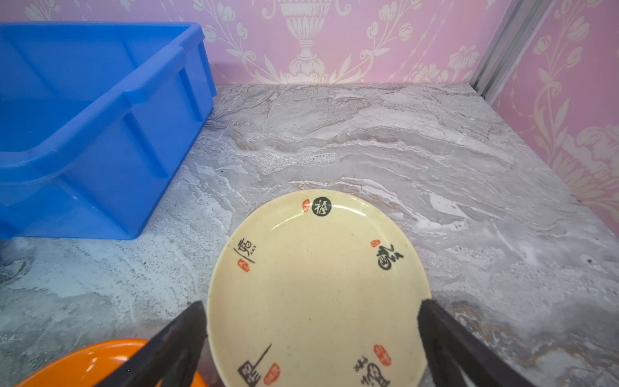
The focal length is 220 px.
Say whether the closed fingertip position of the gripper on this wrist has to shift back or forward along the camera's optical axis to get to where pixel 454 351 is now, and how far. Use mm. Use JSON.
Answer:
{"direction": "back", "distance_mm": 20}

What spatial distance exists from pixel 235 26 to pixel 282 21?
0.078 meters

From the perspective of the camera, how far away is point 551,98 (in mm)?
303

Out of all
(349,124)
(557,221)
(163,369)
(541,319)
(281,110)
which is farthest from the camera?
(281,110)

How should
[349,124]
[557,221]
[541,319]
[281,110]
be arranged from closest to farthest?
[541,319] → [557,221] → [349,124] → [281,110]

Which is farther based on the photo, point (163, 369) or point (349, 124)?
point (349, 124)

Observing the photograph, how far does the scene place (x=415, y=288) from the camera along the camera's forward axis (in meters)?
0.158

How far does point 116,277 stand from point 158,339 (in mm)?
145

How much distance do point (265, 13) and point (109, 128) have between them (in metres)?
0.294

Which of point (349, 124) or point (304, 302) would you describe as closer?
point (304, 302)

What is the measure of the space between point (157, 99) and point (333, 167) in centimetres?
18.2

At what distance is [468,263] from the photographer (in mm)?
178

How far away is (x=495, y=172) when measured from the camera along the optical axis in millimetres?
244

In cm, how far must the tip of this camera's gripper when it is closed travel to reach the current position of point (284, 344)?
6.8

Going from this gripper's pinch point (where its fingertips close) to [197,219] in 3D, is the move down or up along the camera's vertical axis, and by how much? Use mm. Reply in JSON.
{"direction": "up", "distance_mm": 24}

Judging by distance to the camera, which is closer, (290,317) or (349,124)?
(290,317)

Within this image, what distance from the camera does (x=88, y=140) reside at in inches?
5.27

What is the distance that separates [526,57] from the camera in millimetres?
338

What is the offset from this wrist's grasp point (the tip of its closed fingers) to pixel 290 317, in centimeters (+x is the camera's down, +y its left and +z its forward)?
(3.4, 1.4, 5.9)

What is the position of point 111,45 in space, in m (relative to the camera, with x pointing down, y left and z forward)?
(-0.174, 0.257, 0.280)

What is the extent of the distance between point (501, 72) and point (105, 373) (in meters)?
0.587

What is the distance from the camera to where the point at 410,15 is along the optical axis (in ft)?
1.123

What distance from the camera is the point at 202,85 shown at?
11.18 inches

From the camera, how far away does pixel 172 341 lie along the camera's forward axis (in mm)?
75

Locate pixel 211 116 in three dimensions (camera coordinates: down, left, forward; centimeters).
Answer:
(-9.9, 14.2, 31.3)

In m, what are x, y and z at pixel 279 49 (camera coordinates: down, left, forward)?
(-0.226, 0.052, 0.375)

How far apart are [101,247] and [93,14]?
0.379 m
